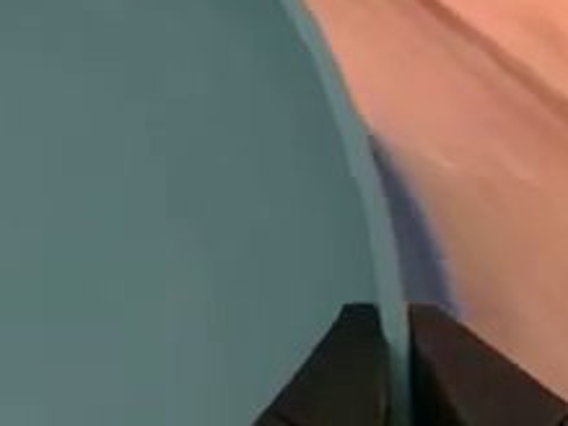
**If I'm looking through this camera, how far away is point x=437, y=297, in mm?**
About 210 millimetres

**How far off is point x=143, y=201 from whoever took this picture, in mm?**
About 151 millimetres

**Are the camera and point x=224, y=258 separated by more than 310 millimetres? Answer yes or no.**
No

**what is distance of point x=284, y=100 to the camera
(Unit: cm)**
About 13.1 centimetres

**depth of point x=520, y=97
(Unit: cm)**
About 23.0 centimetres

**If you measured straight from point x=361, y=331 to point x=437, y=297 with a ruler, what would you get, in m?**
About 0.120 metres

